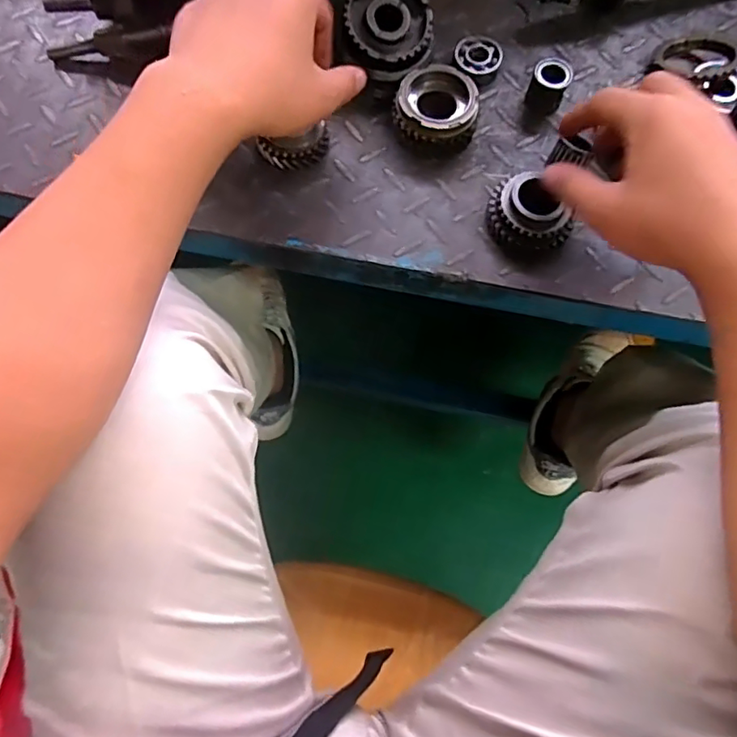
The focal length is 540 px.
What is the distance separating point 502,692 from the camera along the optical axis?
35.7 cm

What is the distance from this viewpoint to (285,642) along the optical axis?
1.349 feet

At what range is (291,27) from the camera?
306 millimetres

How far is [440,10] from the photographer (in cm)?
47.7

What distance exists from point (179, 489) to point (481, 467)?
0.78 metres

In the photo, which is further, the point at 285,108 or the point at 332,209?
the point at 332,209

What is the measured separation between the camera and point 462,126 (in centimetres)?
40.4

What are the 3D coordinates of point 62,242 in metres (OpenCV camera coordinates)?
(-0.146, -0.060, 0.257)

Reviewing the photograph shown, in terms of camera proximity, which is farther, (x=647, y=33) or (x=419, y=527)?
(x=419, y=527)

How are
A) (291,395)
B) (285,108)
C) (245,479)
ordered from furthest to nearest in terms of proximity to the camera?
1. (291,395)
2. (245,479)
3. (285,108)

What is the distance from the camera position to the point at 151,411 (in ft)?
0.94

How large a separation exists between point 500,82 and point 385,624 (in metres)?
0.54

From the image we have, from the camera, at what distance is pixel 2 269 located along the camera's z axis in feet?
0.81

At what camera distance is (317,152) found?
418 millimetres

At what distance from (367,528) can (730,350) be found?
32.71 inches

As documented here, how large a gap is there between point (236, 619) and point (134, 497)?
0.13 m

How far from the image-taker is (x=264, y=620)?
1.277 feet

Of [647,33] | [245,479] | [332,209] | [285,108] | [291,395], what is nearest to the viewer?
[285,108]

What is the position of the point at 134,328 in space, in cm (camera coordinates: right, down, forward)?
(-12.0, -2.1, 27.7)

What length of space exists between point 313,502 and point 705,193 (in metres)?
0.85

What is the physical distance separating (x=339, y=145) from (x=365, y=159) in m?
0.02

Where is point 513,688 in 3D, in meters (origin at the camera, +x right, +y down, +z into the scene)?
(0.094, 0.208, 0.350)
